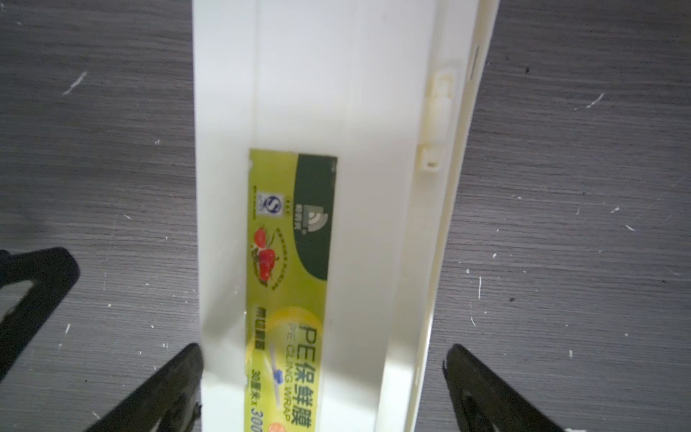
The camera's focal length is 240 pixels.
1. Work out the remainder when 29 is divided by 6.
5
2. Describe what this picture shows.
A long white plastic box with a yellow-green PE cling wrap label lies on a dark, streaked surface, with dark gripper fingers at the bottom edge of the view.
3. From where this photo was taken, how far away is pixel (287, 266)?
Approximately 83 mm
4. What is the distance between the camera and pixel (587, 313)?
Approximately 179 mm
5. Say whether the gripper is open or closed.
The gripper is open.
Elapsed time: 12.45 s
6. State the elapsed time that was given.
12.45 s
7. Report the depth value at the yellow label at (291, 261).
Approximately 82 mm
